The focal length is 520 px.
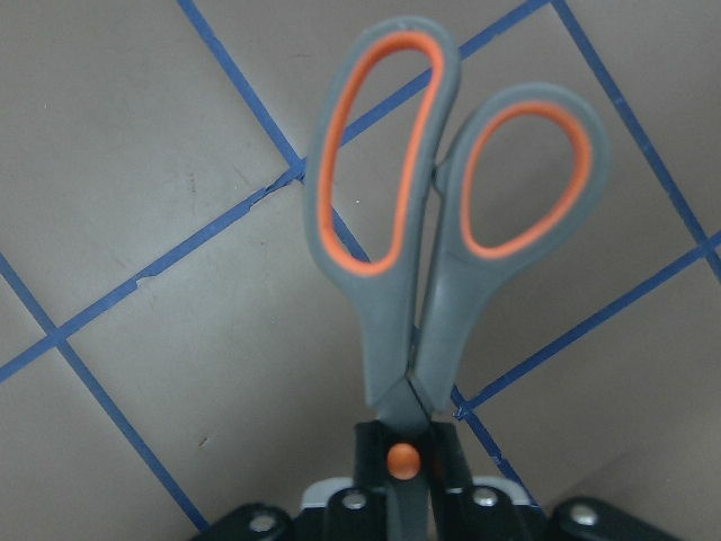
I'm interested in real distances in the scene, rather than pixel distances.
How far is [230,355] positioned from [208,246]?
90 mm

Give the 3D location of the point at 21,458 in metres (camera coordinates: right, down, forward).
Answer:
(-0.285, 0.156, 0.429)

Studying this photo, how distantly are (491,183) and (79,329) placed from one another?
352 mm

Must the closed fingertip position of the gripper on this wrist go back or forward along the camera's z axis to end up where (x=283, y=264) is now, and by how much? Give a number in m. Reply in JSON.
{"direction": "forward", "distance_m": 0.258}

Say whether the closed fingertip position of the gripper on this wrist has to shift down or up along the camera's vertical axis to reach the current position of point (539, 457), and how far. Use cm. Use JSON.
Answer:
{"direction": "down", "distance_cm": 10.0}

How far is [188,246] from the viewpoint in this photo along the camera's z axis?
414 millimetres

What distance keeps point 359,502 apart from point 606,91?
400mm

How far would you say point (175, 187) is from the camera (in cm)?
41.0

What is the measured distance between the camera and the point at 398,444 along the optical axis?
0.149 m

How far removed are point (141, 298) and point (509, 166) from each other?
1.026 feet

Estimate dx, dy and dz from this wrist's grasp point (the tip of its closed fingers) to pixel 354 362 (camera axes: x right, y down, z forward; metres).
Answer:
(-0.021, 0.018, 0.268)

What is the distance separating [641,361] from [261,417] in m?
0.320

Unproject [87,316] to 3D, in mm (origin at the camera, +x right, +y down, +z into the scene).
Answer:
(-224, 38, 419)

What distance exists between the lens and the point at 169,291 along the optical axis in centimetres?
41.8

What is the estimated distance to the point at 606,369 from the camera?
43.5cm

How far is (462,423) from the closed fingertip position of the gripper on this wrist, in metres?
0.293

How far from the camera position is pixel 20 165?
15.96 inches

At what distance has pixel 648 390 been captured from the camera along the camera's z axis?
1.436 ft

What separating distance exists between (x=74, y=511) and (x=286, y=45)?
0.419 meters

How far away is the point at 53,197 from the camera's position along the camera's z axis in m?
0.409

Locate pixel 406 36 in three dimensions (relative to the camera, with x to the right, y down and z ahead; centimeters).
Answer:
(1.0, -5.9, 13.2)

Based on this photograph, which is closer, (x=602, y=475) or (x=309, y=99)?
(x=309, y=99)

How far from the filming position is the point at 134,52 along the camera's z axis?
399mm

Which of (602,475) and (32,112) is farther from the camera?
(602,475)
